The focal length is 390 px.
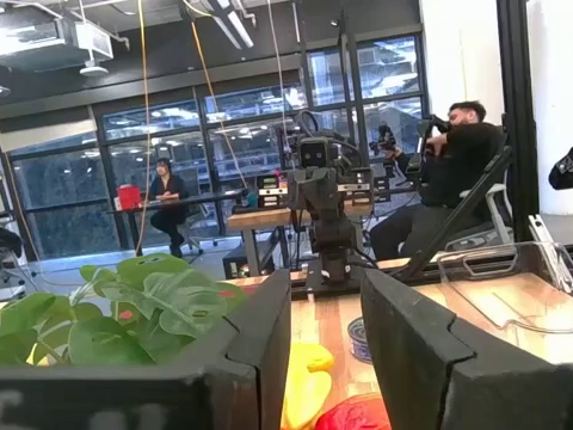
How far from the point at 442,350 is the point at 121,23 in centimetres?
495.8

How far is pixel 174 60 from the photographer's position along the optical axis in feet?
14.184

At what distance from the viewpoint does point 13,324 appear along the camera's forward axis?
0.211m

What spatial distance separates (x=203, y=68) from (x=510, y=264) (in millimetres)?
4198

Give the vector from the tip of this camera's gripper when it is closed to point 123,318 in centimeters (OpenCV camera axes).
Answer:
(-10.5, 3.9, 11.2)

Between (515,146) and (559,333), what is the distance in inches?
18.68

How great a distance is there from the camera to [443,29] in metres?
3.801

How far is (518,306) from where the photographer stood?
0.589 metres

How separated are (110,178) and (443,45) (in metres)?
3.952

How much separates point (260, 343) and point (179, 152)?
4.636 meters

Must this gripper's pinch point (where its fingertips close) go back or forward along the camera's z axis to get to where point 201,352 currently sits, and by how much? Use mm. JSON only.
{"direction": "back", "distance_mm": 48}

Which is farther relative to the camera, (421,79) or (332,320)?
(421,79)

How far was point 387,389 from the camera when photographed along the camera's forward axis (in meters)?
0.085

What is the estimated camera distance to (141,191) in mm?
4302

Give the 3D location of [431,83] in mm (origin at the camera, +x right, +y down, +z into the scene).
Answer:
(1465, -1331, 3870)

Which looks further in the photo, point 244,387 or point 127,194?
point 127,194

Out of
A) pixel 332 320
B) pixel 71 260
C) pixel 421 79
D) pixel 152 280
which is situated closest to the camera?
pixel 152 280

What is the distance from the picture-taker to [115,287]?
0.740 ft

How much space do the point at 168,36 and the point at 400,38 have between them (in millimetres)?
2492

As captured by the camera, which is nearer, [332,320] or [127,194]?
[332,320]

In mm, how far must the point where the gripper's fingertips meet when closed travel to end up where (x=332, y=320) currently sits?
560

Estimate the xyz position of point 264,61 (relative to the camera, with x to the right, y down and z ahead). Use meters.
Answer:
(-0.235, -1.642, 4.155)

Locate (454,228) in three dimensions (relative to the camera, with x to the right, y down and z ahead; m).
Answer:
(0.315, 0.026, 0.717)

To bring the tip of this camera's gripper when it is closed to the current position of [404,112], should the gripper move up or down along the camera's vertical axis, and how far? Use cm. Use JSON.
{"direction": "up", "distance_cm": 108.5}

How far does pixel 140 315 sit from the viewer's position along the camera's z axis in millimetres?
218

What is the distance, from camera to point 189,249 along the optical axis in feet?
13.766

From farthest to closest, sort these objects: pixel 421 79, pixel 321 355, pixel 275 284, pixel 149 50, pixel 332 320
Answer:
pixel 149 50 → pixel 421 79 → pixel 332 320 → pixel 321 355 → pixel 275 284
